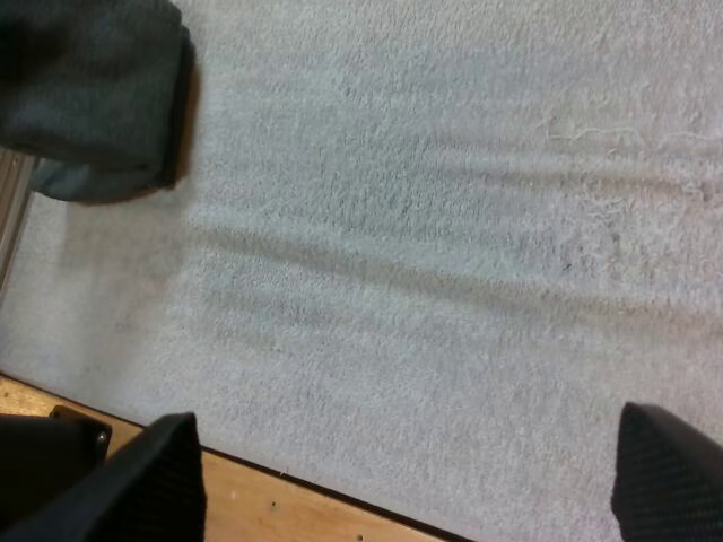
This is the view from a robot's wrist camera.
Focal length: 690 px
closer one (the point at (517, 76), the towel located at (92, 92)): point at (517, 76)
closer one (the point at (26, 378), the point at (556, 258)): point at (556, 258)
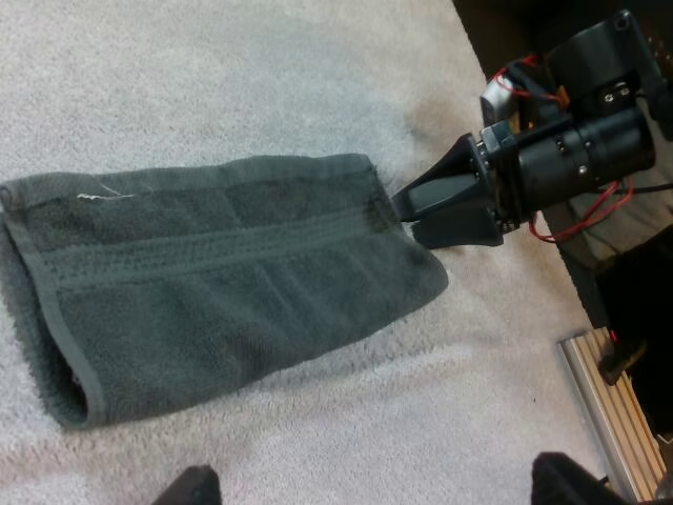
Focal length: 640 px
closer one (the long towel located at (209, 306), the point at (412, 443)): long towel located at (209, 306)
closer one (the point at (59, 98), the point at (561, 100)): point at (59, 98)
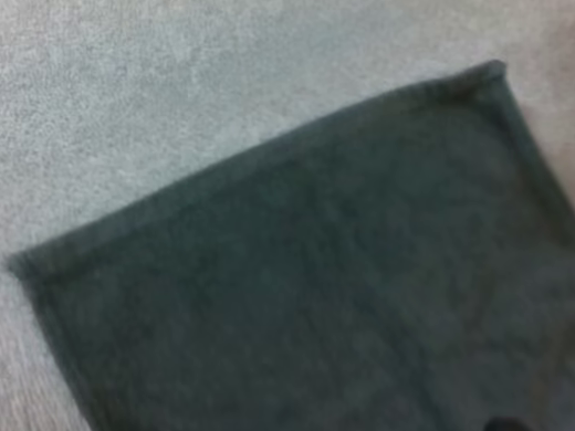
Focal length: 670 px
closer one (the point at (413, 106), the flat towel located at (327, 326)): flat towel located at (327, 326)
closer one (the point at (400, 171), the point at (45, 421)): point at (45, 421)
